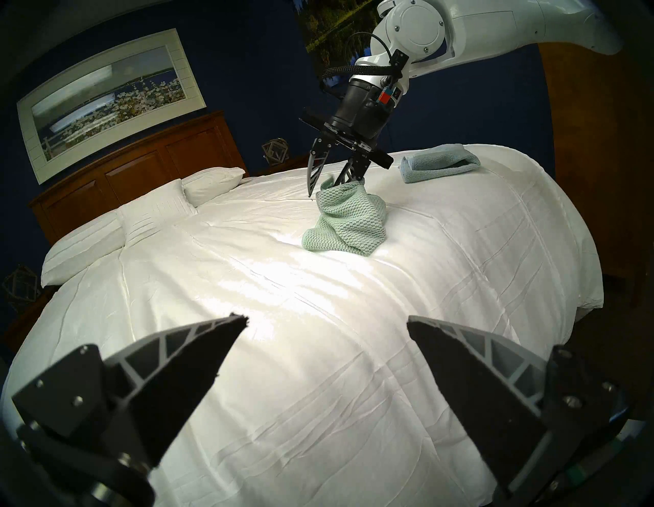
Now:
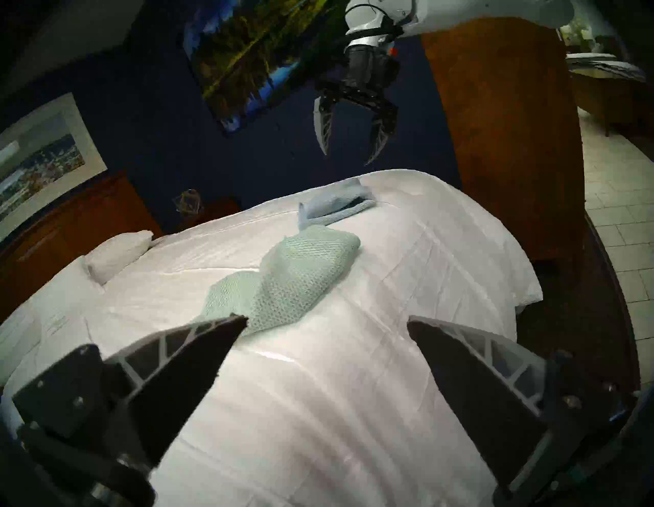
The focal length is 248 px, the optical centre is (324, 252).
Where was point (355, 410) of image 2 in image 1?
[442, 317]
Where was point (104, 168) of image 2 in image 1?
[203, 105]
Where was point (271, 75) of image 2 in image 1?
hidden
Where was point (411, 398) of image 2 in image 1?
[483, 327]
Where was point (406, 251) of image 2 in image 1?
[501, 213]
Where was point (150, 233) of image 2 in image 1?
[242, 171]
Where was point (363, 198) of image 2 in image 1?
[468, 162]
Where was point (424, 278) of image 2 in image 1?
[512, 241]
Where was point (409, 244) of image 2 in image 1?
[504, 209]
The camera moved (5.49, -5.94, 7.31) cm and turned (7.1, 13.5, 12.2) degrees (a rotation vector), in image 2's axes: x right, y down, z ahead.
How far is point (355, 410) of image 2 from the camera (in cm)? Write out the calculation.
Same point in image 1: (442, 317)
Lens distortion: too large to triangulate
Depth ≈ 21.6 cm
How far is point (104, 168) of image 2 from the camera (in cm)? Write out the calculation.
Same point in image 1: (203, 105)
Lens distortion: too large to triangulate
Depth ≈ 159.4 cm
